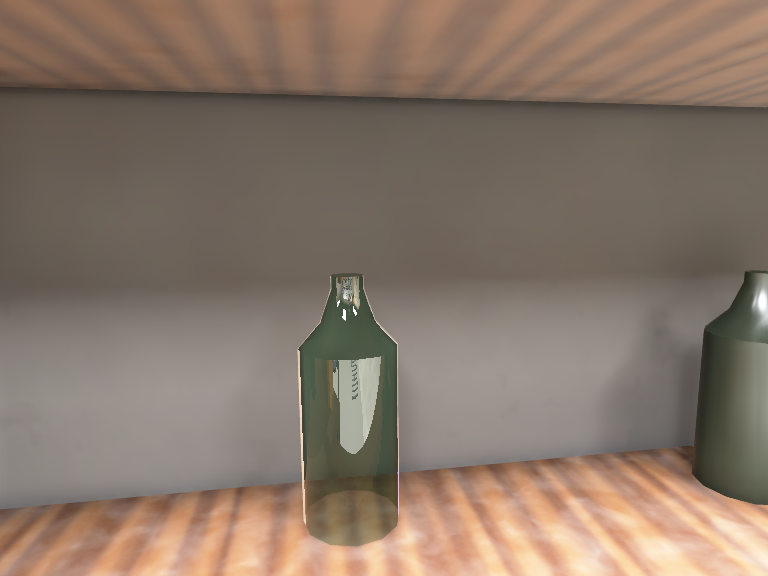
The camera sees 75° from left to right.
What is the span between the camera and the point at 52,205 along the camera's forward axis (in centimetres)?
58.8

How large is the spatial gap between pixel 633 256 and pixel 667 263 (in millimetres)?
56

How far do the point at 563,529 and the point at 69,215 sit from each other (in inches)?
26.91

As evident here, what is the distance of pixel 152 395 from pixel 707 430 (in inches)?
28.36

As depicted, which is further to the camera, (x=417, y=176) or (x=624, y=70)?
(x=417, y=176)

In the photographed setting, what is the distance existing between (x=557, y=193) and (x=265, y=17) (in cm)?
45.7

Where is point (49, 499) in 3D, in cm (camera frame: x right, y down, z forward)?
(-42.4, 26.8, 63.5)

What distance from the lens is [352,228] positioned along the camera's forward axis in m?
0.647

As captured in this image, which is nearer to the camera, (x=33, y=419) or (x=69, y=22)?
(x=69, y=22)

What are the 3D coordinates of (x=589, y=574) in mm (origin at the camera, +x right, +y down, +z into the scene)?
(207, 288, 504)

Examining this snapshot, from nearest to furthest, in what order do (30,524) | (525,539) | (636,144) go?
(525,539)
(30,524)
(636,144)

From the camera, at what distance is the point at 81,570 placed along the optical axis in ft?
1.696

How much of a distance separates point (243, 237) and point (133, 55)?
0.232 meters

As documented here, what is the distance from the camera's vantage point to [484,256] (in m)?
0.681

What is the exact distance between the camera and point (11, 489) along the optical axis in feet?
2.053

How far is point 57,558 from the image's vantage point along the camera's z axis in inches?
21.08

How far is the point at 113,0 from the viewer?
34.2 cm

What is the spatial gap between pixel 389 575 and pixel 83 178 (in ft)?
1.832

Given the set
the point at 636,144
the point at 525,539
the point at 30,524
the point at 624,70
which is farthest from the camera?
the point at 636,144

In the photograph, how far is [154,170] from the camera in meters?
0.600

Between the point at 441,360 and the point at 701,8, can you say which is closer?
the point at 701,8

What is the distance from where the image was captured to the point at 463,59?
480 mm

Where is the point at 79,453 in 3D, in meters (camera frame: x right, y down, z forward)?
(-0.385, 0.209, 0.633)
